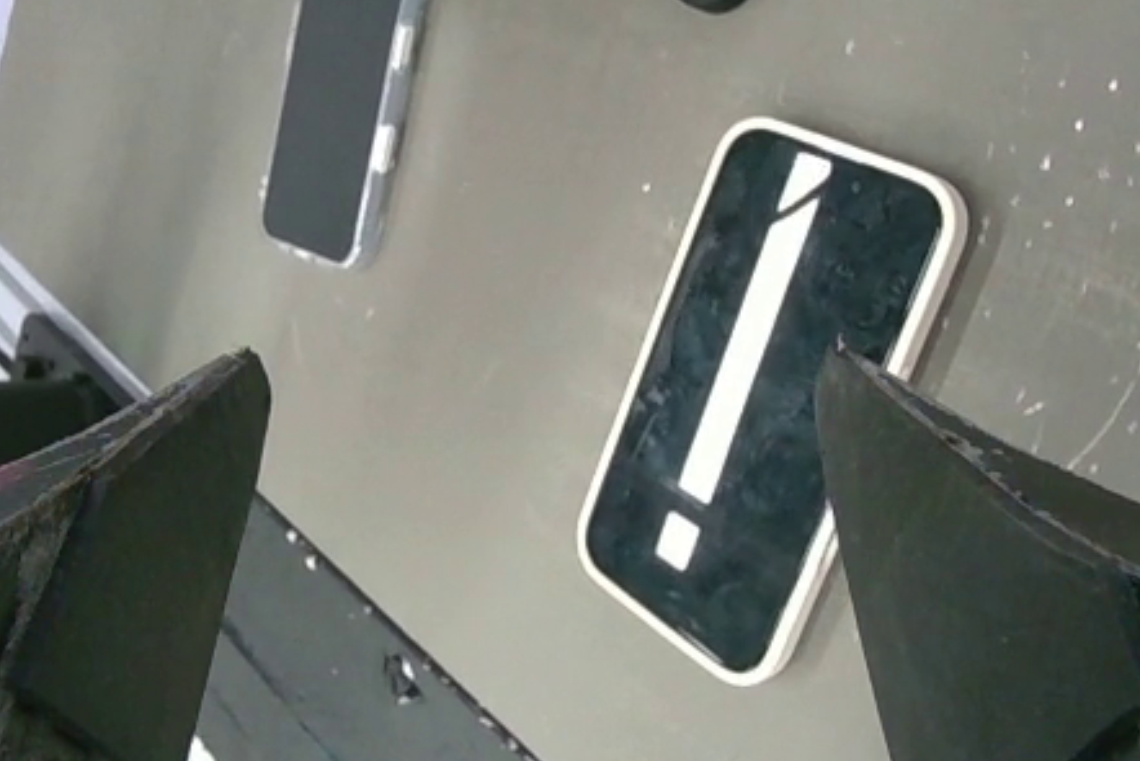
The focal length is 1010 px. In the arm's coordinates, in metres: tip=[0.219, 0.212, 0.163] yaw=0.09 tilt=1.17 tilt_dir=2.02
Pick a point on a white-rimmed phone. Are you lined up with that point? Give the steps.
White-rimmed phone: pixel (821, 241)
Where the gripper would land if it went straight down: (921, 388)
Offset right in the picture ≈ -0.021 m
Offset up in the picture ≈ 0.039 m
Picture right, in the arm's axes = (cos(yaw), sin(yaw)) = (cos(0.09), sin(0.09)) = (0.996, 0.090)
Picture up, in the arm's axes = (-sin(yaw), cos(yaw)) = (-0.090, 0.996)
Move = offset right × picture right + offset up × picture up = -0.021 × (0.996, 0.090) + 0.039 × (-0.090, 0.996) = (-0.024, 0.037) m
Target = tip + move = (0.219, 0.212) + (-0.024, 0.037) = (0.195, 0.249) m
Distance to move = √((-0.024)² + 0.037²) = 0.044 m
Lined up (within 0.02 m)? 0.044 ≥ 0.02, so no
